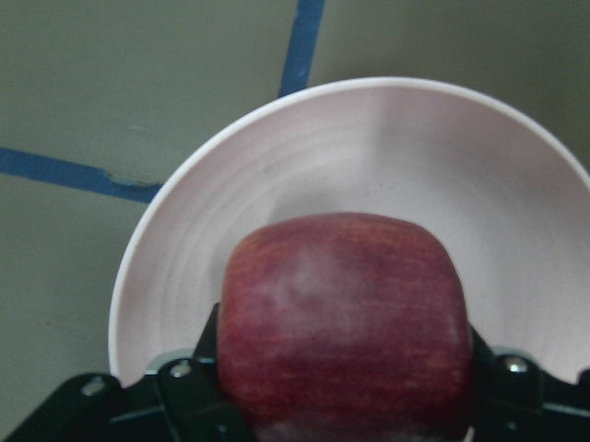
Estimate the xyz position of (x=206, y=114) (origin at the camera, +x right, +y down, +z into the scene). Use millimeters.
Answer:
(-37, -41, 167)

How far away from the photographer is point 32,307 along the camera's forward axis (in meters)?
0.178

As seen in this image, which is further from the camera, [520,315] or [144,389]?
[520,315]

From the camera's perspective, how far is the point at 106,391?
9.7 centimetres

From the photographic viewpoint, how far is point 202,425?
0.085 metres

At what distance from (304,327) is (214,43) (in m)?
0.114

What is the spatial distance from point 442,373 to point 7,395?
0.609 feet

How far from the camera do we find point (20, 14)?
155 mm

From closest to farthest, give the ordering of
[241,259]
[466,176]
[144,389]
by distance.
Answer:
[144,389] < [241,259] < [466,176]

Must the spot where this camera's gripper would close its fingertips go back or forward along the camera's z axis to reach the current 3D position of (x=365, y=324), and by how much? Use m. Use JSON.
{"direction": "back", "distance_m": 0.054}

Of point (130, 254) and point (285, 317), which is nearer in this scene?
point (285, 317)

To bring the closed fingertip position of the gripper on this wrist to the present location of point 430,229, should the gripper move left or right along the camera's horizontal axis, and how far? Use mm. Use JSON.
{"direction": "right", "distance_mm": 41}

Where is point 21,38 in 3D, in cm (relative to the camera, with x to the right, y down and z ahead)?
(-10.3, -6.6, 15.7)

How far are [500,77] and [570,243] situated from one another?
7.1 centimetres

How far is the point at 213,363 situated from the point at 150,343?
0.066 meters

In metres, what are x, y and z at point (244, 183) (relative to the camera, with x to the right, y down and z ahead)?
(-0.021, -0.013, 0.159)

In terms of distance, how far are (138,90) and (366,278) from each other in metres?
0.115

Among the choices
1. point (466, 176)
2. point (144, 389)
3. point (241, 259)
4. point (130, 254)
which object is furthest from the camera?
point (466, 176)

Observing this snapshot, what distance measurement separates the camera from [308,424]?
10.2 cm

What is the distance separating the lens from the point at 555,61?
0.565ft

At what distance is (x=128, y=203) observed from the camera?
0.172 meters

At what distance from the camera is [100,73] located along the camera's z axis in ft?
0.529

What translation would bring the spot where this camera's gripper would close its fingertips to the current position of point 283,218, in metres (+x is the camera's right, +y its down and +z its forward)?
(-0.019, -0.039, 0.013)

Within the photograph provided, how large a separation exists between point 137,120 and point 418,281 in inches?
4.75

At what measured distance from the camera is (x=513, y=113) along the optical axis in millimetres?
145

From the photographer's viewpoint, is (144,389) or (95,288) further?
(95,288)

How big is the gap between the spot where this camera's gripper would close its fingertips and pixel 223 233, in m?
0.054
